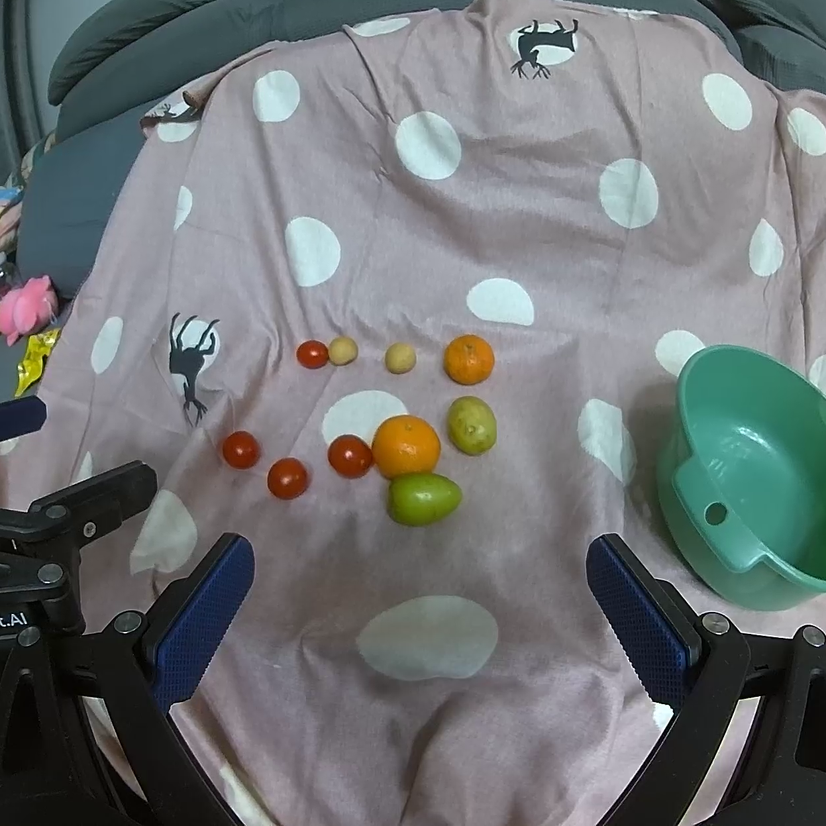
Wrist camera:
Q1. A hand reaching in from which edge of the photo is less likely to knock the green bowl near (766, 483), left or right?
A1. left

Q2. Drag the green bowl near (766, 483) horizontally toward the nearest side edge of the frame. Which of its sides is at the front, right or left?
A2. right

